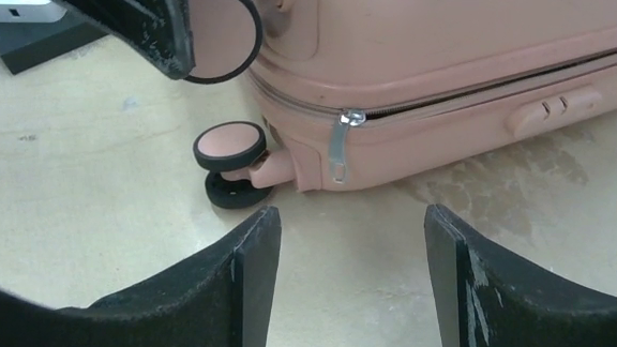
Question: Put a dot at the midpoint of the wheel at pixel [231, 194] and the silver zip slider: is the silver zip slider to the dot's left or right?
Answer: right

Question: Using top-left origin pixel coordinates, which of the silver zip slider or the wheel has the maximum vertical coordinate?
Answer: the wheel

Question: To place a caption next to the wheel inside the gap between the wheel and the gripper, should it sit to the left or right of the wheel?
Answer: right

Question: In standard image coordinates, where y grows downward, which of the wheel or the silver zip slider has the larger y value?
Answer: the wheel

